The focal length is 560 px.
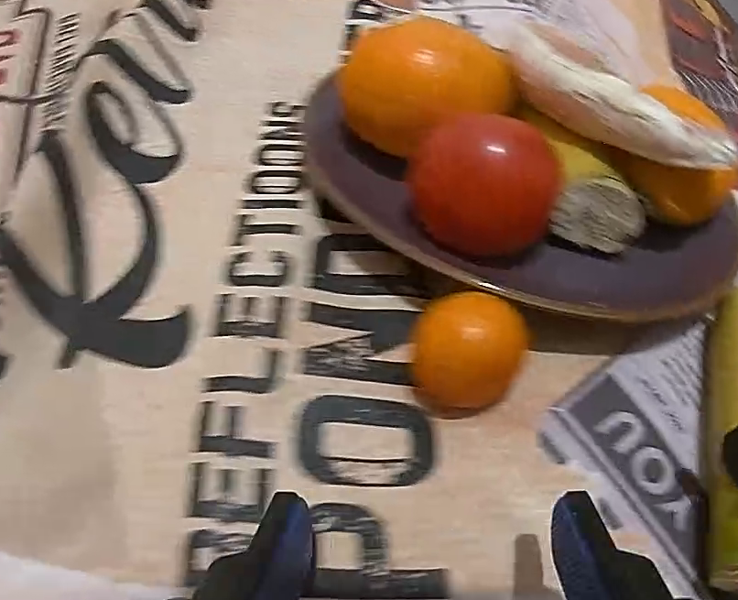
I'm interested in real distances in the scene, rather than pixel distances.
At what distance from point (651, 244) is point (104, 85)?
0.244 metres

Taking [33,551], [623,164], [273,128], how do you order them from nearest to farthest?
[33,551] → [623,164] → [273,128]

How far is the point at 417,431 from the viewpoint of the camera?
6.24 inches

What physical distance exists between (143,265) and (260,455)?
8.2 centimetres

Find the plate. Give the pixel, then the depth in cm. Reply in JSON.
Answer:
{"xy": [617, 280], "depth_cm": 18.8}

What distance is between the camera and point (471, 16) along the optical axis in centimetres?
32.5

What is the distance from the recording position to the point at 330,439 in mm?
155

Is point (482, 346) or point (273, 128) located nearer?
point (482, 346)

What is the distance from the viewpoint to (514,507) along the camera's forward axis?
0.474 ft

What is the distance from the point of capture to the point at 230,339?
17.1 centimetres

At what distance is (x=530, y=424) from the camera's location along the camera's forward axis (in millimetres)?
161

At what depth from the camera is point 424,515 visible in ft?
0.469

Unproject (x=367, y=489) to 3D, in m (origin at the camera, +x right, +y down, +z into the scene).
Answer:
(-0.001, 0.051, 0.147)

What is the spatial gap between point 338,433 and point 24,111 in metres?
0.227

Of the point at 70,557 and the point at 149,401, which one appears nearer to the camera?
the point at 70,557

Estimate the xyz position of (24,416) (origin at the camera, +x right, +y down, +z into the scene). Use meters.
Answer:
(-0.106, 0.032, 0.145)

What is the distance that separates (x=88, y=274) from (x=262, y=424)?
0.086 metres

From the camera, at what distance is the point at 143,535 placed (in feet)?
0.443
